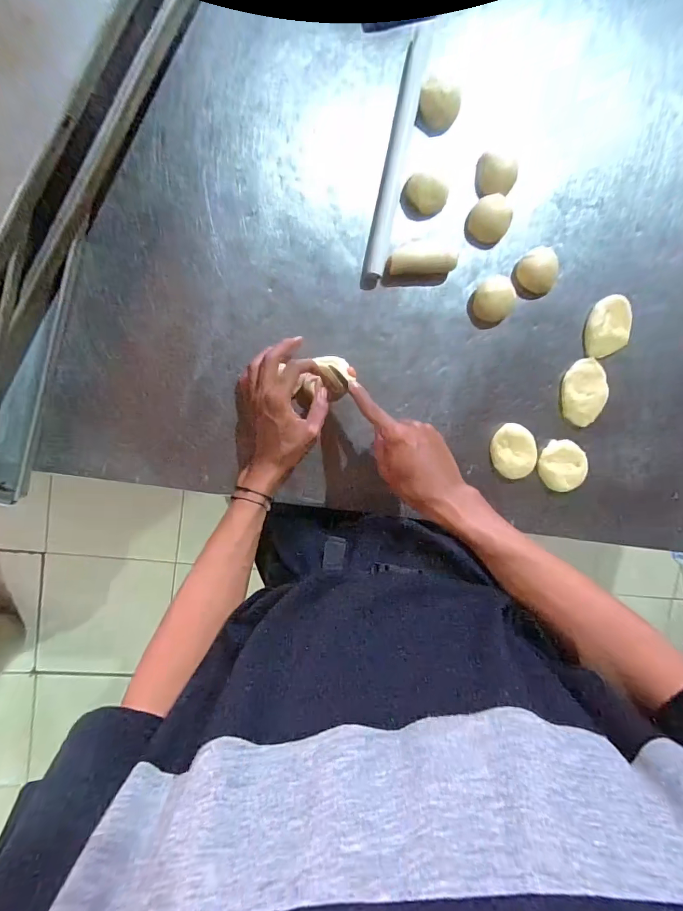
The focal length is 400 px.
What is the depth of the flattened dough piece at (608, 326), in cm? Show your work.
Edges: (608, 295), (607, 356)
Physical size: about 8.7 cm
Apparent size = sqrt((608 - 607)^2 + (356 - 295)^2) = 61 px
Distance from the camera = focal length * physical size / apparent size = 400 * 8.7 / 61 = 57.0 cm
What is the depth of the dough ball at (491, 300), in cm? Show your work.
Edges: (495, 275), (495, 324)
Physical size: about 6.5 cm
Apparent size = 324 - 275 = 49 px
Distance from the camera = focal length * physical size / apparent size = 400 * 6.5 / 49 = 53.1 cm
